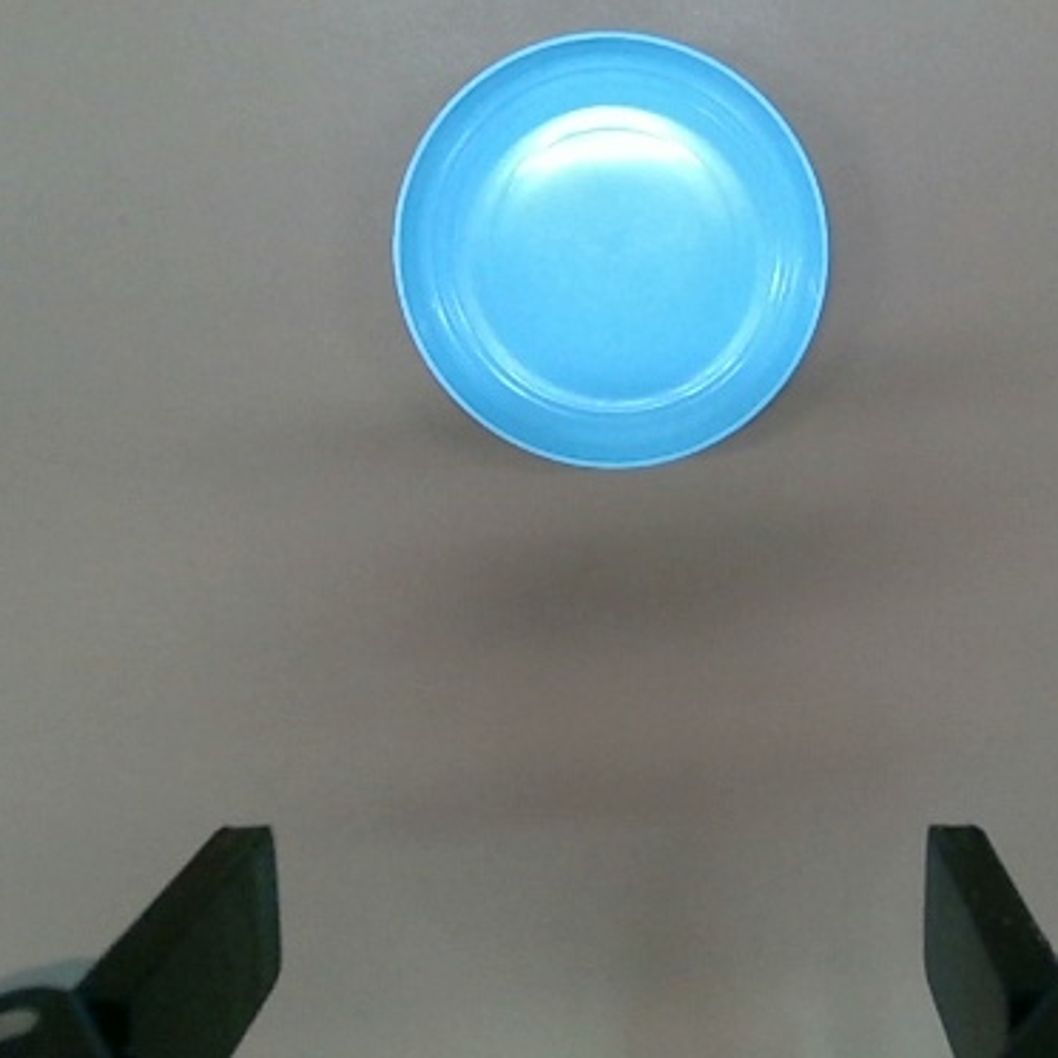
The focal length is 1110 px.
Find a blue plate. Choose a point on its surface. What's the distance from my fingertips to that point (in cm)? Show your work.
Where the fingertips would meet: at (605, 850), depth ≈ 16.4 cm
Blue plate: at (612, 243), depth ≈ 51.9 cm
Ahead = object depth − fingertip depth = 51.9 − 16.4 = 35.5 cm
Right of the fingertips ≈ -1.9 cm
Down from the fingertips ≈ -15.2 cm
Distance = √(ahead² + right² + down²) = √(35.5² + (-1.9)² + (-15.2)²) = 38.7 cm
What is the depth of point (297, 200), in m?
0.514
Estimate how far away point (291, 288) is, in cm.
52.4
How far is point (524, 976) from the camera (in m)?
0.619
